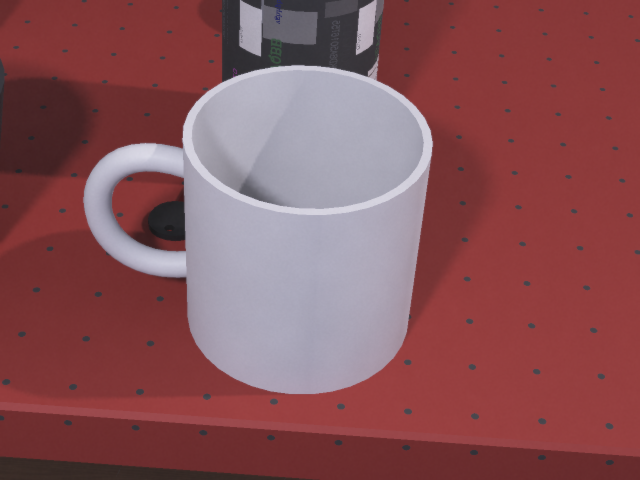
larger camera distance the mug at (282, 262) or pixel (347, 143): pixel (347, 143)
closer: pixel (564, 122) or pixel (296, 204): pixel (296, 204)
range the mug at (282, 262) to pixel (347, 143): 3.2 inches
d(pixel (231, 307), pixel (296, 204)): 3.1 inches
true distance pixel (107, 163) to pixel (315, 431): 4.6 inches
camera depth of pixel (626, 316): 18.8 inches
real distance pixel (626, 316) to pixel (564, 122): 5.1 inches
